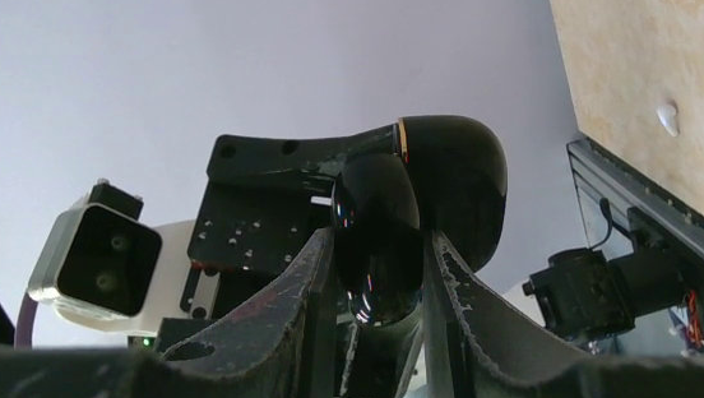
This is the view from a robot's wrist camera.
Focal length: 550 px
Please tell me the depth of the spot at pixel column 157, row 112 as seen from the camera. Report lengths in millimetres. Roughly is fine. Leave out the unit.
807
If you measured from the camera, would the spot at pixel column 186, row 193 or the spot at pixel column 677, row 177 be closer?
spot at pixel column 677, row 177
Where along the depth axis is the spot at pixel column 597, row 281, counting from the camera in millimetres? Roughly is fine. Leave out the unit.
520
